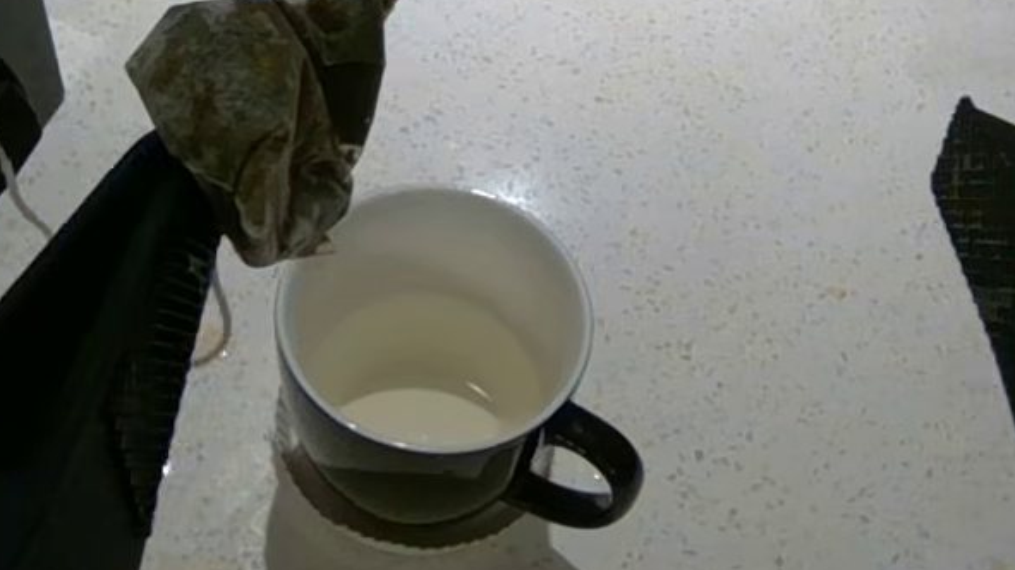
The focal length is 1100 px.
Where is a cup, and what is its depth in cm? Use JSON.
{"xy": [433, 316], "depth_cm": 36.9}
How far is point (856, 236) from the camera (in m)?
0.47
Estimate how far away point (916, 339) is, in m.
0.45
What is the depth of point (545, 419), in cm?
30.2
